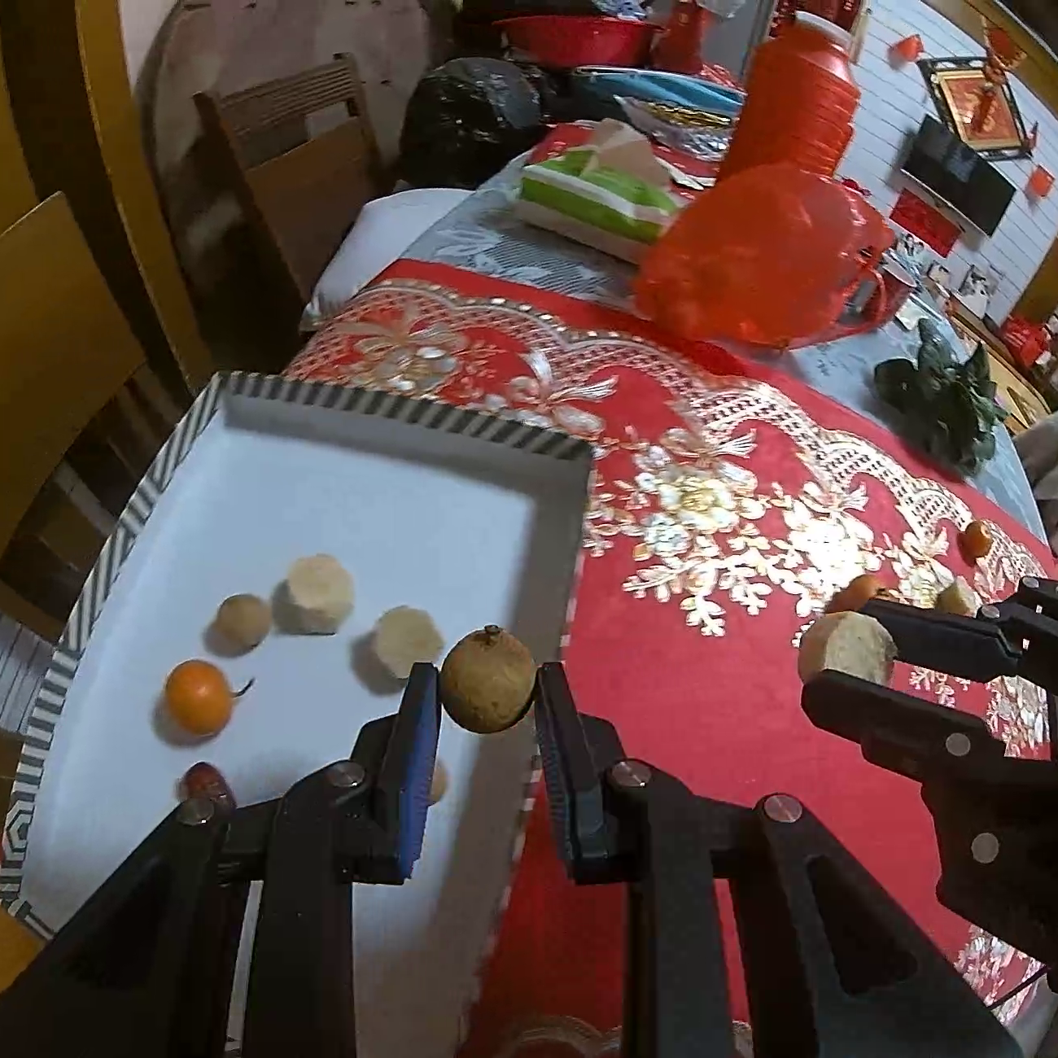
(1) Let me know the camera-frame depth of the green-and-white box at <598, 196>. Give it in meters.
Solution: about 0.379 meters
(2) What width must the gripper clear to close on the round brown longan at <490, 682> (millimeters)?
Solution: about 23 millimeters
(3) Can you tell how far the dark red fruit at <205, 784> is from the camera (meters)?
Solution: about 0.170 meters
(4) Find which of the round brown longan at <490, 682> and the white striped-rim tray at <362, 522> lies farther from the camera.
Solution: the white striped-rim tray
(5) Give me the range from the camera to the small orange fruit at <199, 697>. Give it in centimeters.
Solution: about 17.8 centimeters
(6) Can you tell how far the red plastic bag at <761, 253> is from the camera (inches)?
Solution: about 11.3 inches
